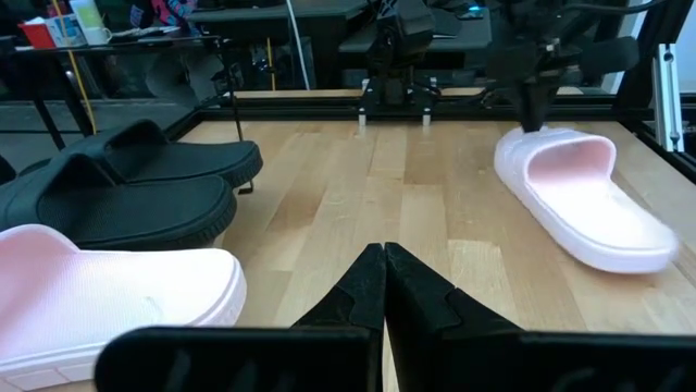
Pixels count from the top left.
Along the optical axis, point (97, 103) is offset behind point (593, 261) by 2642 millimeters.
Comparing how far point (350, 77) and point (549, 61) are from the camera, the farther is point (350, 77).
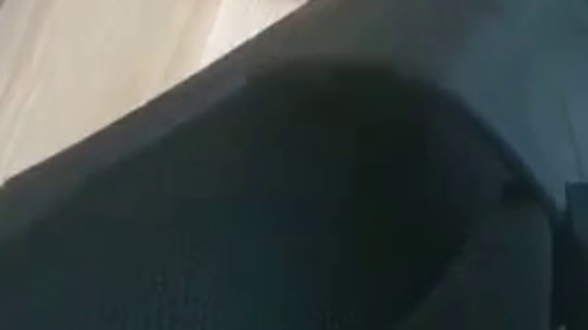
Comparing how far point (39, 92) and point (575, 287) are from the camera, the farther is point (39, 92).
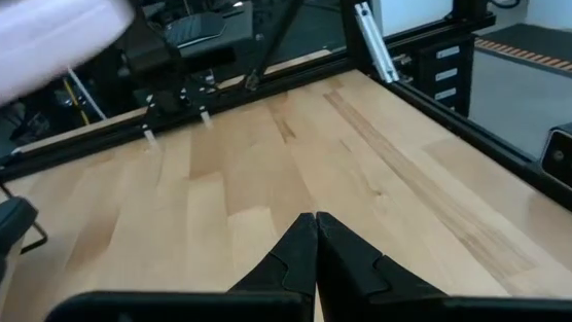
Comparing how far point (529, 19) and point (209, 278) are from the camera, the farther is point (529, 19).
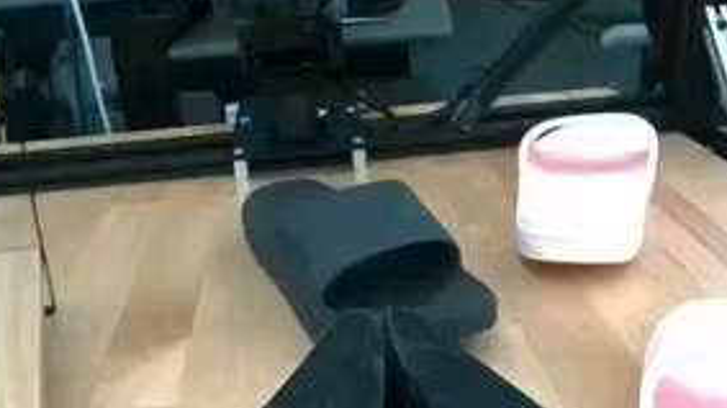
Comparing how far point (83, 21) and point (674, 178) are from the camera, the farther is point (83, 21).
